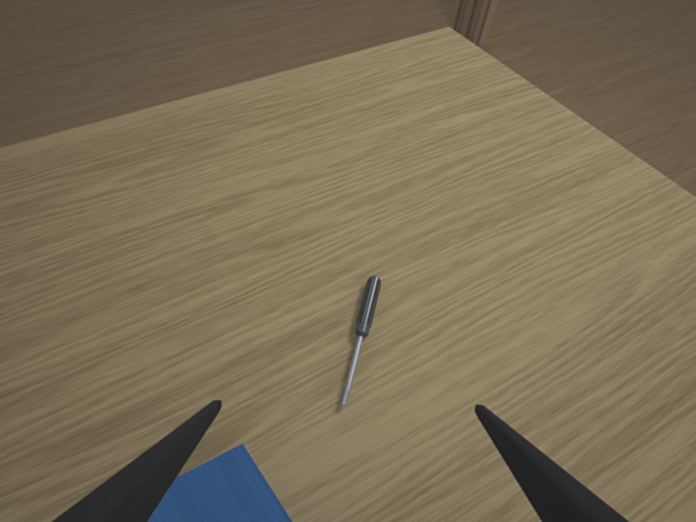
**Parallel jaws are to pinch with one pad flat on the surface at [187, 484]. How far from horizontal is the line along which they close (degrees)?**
36

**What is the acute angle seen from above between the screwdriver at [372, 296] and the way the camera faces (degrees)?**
15

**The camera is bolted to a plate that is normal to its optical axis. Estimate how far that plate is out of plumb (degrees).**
57

